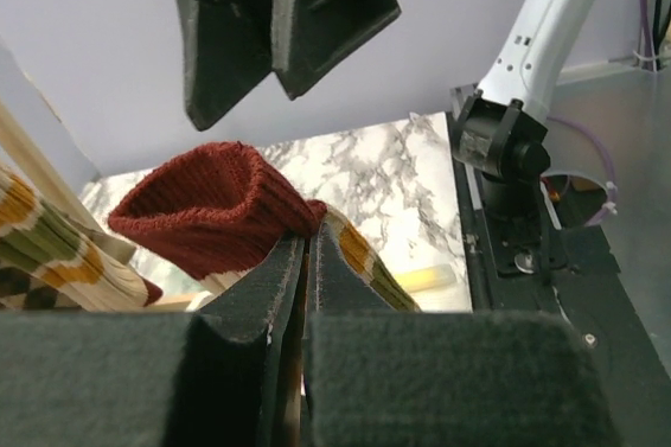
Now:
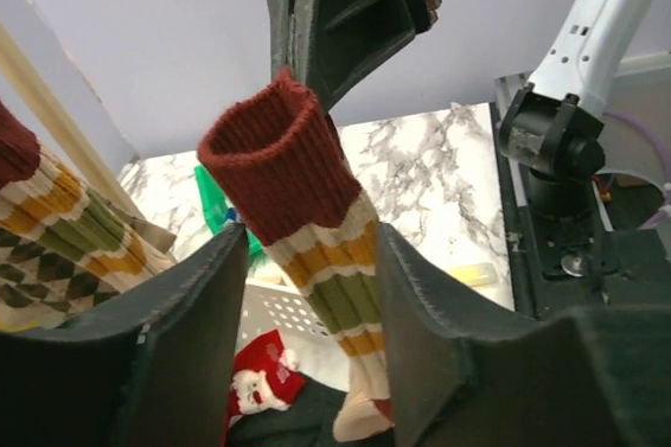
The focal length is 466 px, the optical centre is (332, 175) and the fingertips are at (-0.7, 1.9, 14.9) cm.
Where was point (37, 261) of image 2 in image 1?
out of view
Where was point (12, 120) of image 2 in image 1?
out of view
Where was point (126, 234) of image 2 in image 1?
[82, 243]
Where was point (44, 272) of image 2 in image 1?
out of view
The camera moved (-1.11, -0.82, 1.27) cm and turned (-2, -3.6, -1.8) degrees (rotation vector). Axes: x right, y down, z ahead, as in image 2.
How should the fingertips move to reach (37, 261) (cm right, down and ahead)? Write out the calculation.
In image 1: out of view, so can't triangulate
Depth by eye ≈ 31.9 cm
Right of the camera ≈ -20.5 cm
Down from the camera ≈ 6.0 cm
Offset = (right, down, depth) - fingertips = (-20.5, 6.0, 31.9) - (-0.7, 1.9, 14.9) = (-19.8, 4.1, 17.0) cm
Between the fingers? no
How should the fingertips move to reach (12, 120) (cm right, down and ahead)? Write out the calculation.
In image 1: out of view, so can't triangulate
Depth by eye ≈ 22.7 cm
Right of the camera ≈ -15.8 cm
Down from the camera ≈ -2.7 cm
Offset = (right, down, depth) - fingertips = (-15.8, -2.7, 22.7) - (-0.7, 1.9, 14.9) = (-15.1, -4.6, 7.8) cm
Between the fingers? no
